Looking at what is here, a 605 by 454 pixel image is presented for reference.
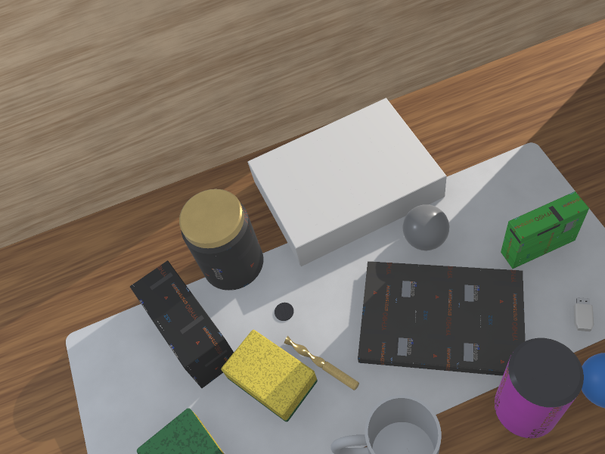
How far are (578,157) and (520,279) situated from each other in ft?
0.694

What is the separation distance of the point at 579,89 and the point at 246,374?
0.609 m

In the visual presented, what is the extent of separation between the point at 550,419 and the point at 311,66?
661 mm

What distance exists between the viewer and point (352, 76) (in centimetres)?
110.0

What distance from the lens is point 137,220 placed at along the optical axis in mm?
895

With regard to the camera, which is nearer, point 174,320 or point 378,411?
point 378,411

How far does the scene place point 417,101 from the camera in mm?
938

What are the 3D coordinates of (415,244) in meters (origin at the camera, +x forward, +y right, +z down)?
(0.780, 0.137, 0.022)

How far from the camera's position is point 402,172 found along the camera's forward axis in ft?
2.680

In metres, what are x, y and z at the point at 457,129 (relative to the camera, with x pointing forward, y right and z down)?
(0.901, 0.217, -0.136)

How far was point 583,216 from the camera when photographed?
73.8cm

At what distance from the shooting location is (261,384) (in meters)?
0.713

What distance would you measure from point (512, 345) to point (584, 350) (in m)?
0.081

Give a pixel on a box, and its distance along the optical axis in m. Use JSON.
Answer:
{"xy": [544, 229], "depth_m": 0.722}

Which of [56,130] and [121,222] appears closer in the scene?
[121,222]

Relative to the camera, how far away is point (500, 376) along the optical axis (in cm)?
71.4

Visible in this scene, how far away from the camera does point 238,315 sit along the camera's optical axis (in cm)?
79.7

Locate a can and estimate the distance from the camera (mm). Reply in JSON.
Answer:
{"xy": [538, 387], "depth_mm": 583}
